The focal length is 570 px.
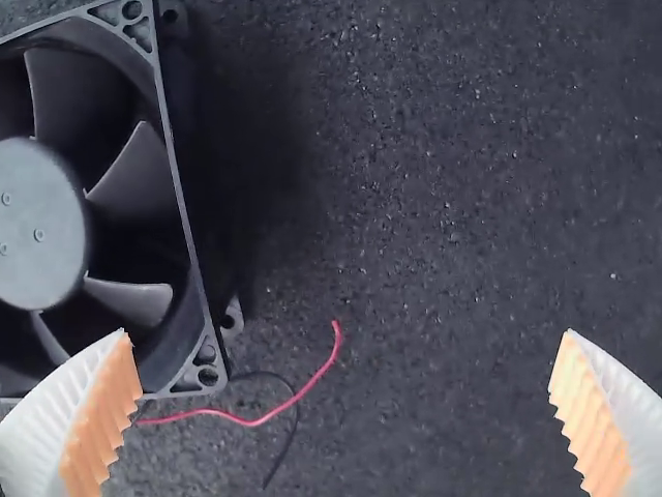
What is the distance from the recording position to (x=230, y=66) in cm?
13.5

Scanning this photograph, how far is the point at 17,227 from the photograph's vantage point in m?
0.115

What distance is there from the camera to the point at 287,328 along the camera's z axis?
15.7 centimetres

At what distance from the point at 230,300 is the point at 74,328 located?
44 millimetres

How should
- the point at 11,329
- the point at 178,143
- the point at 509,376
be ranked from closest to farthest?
1. the point at 178,143
2. the point at 11,329
3. the point at 509,376

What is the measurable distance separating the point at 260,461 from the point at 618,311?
123 millimetres

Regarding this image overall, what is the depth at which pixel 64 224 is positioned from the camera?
115mm

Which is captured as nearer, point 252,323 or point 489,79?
point 489,79

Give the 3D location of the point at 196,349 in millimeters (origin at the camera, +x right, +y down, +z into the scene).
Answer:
(-32, 20, 122)

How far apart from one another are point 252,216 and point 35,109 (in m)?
0.065

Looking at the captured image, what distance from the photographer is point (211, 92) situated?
5.40 inches

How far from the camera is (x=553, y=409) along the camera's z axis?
0.168m

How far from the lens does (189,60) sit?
0.439 feet

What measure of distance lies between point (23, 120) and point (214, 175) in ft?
0.180

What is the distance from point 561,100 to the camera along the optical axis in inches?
5.43

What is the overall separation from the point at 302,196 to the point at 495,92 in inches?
2.26

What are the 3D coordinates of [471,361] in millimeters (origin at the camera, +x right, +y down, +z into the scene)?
(39, 30, 161)

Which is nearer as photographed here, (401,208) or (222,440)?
(401,208)

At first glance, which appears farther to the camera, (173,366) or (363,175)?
(363,175)

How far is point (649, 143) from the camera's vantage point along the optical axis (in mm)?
141

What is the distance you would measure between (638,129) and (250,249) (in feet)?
0.381

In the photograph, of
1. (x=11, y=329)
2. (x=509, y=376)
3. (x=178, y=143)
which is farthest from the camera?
(x=509, y=376)

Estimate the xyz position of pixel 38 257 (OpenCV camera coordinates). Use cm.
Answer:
(-7.1, -0.1, 11.7)
